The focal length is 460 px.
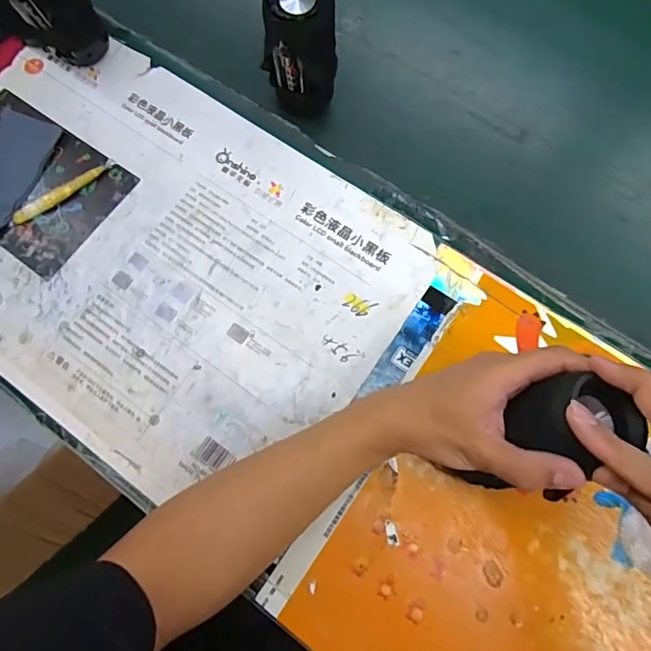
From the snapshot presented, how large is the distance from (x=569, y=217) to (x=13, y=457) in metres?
0.94

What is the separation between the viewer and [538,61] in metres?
0.59

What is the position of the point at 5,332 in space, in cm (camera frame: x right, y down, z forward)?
(-32.3, 0.5, 45.1)

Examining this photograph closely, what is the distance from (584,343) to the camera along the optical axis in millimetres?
465

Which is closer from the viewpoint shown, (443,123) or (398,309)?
(398,309)

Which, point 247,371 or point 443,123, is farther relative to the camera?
point 443,123

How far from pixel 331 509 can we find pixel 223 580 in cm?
11.2

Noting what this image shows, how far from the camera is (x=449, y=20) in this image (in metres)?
0.59

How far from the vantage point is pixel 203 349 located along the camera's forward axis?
455 millimetres

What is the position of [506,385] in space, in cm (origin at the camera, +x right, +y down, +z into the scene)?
(12.2, 3.9, 32.6)

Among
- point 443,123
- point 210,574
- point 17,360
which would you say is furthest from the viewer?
point 443,123

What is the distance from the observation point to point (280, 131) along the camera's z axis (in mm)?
505

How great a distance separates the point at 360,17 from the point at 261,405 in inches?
19.88

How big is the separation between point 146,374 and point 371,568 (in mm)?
267

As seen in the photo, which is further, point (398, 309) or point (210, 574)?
point (398, 309)

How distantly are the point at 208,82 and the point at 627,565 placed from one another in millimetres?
633

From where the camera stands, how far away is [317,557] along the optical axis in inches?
16.41

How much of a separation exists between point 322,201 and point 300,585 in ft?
1.19

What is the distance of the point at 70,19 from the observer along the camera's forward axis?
462 millimetres

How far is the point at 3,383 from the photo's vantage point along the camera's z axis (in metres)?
0.44

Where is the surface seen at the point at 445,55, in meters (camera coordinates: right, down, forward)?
(0.148, -0.336, 0.562)

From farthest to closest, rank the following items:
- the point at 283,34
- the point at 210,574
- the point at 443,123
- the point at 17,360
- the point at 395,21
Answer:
the point at 395,21 → the point at 443,123 → the point at 17,360 → the point at 283,34 → the point at 210,574

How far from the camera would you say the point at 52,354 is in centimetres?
44.8
